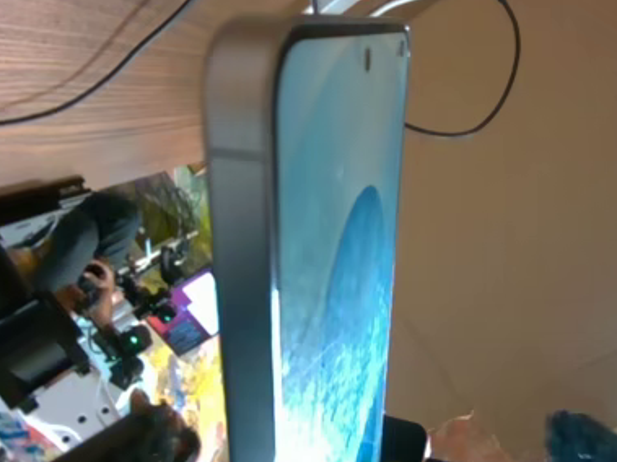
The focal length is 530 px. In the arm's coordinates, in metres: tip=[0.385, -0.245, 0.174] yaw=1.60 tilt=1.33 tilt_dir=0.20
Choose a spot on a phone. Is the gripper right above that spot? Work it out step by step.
Phone: at (306, 80)
Spot straight below the gripper: (341, 400)
Offset right in the image ~ 0.027 m (measured in the arm's xy plane; from this camera angle, the point appears left of the landing spot)
Offset up in the image ~ 0.029 m
Image right, in the arm's axes = (cos(yaw), sin(yaw)) = (cos(1.60), sin(1.60)) = (-0.029, 1.000)
Image up, in the arm's axes = (-sin(yaw), cos(yaw)) = (-1.000, -0.029)
Move = offset right * image right + offset up * image up = 0.027 * (-0.029, 1.000) + 0.029 * (-1.000, -0.029) = (-0.030, 0.026) m
Goal = tip + move = (0.385, -0.245) + (-0.030, 0.026) = (0.355, -0.219) m
Length of the move = sqrt((-0.030)**2 + 0.026**2) = 0.040 m
Lined up (within 0.02 m)? 0.040 >= 0.02, so no
